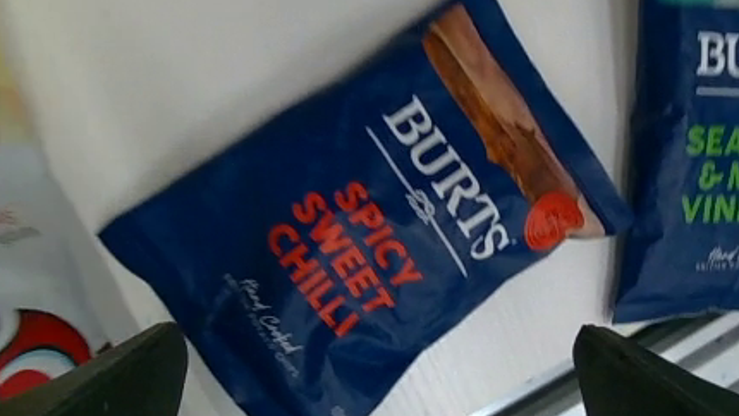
Rotating the image by a full turn, which half holds the sea salt bag at (734,117), right or left?
Answer: Right
If a hook dragged the sea salt bag at (734,117) horizontally until it reached the nearer side edge of the picture, would it move left or right?
Answer: Right
